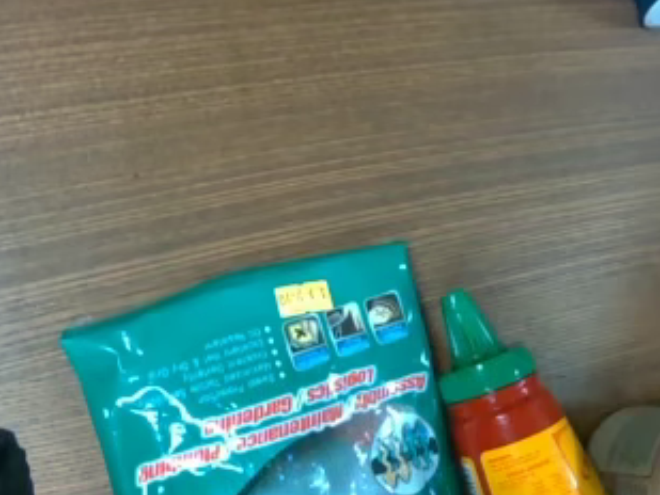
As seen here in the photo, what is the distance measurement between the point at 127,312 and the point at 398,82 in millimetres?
159

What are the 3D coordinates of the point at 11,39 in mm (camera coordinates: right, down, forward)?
(-129, -85, 284)

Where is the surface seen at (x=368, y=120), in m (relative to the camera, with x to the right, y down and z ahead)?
(0.018, -0.058, 0.316)

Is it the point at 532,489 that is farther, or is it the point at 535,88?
the point at 535,88

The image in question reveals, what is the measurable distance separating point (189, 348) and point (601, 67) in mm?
251

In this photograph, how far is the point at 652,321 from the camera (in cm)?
33.7

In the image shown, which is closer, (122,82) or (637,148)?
(122,82)

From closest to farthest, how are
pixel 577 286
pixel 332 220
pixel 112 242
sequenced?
pixel 112 242
pixel 332 220
pixel 577 286

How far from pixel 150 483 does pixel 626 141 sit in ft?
0.902

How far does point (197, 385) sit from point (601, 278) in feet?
0.651

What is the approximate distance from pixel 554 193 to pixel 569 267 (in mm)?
37

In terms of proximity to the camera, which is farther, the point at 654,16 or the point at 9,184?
the point at 654,16

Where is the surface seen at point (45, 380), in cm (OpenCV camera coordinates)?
(-10.7, 5.0, 26.9)

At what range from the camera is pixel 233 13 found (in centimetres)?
30.8

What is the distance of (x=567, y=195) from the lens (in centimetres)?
33.6

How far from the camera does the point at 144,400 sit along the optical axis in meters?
0.258

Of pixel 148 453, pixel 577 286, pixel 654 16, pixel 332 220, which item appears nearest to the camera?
pixel 148 453

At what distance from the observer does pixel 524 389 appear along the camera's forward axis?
273mm

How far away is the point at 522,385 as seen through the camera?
0.273 metres

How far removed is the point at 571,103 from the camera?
0.344m

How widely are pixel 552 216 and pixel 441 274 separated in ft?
0.217

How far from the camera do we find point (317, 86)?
1.026 ft

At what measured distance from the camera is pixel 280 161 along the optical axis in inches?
11.95
